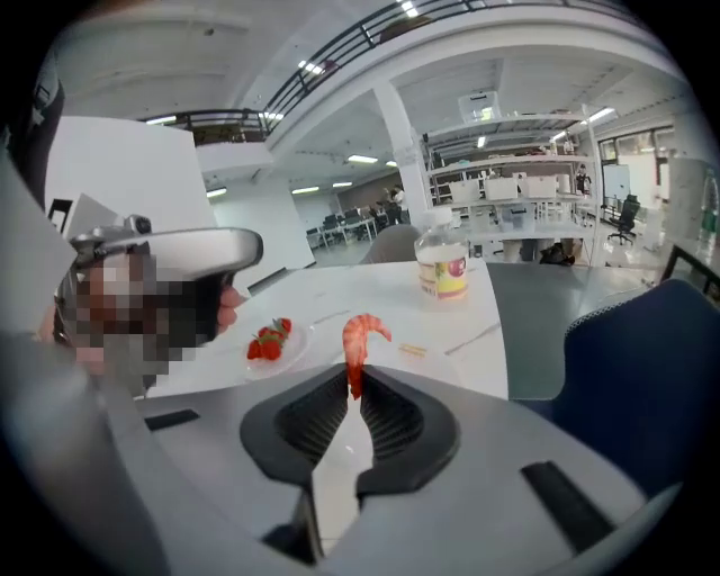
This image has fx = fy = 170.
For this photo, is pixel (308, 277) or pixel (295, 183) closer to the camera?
pixel (308, 277)
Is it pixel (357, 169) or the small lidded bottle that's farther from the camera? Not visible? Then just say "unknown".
pixel (357, 169)
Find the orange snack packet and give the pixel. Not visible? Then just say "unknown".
unknown
